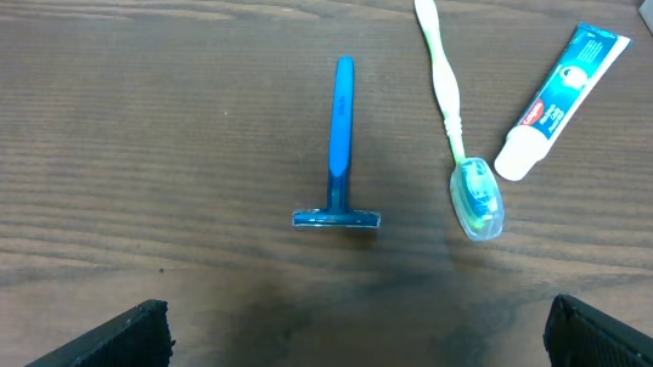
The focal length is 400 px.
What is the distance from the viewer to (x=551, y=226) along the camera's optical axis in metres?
0.191

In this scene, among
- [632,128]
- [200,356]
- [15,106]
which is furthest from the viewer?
[15,106]

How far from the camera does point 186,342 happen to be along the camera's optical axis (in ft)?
0.583

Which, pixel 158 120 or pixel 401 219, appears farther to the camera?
pixel 158 120

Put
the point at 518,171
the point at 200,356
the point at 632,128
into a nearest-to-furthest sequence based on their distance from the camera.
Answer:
the point at 200,356 → the point at 518,171 → the point at 632,128

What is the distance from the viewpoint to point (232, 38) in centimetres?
27.2

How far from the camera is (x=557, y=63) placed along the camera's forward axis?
22.7cm

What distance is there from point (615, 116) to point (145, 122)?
0.279m

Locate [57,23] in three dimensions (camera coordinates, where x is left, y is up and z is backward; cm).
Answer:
(19.2, 11.5, -29.0)

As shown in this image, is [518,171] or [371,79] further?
[371,79]

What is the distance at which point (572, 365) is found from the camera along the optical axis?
0.082 m

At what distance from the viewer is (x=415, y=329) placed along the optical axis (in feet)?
0.567

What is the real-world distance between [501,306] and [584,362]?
0.335 ft

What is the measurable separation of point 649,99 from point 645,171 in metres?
0.056

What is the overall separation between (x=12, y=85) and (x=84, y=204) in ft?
0.376

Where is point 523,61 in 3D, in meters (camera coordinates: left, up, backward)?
(-0.127, 0.079, -0.246)

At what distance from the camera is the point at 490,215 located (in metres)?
0.179

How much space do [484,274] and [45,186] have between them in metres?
0.235

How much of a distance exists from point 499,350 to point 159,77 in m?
0.247

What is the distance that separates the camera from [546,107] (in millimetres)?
203

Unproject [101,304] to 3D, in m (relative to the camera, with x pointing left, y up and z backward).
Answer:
(0.104, -0.056, -0.189)

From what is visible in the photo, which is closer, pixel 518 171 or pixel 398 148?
pixel 518 171

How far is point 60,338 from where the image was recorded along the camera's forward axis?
0.183 metres
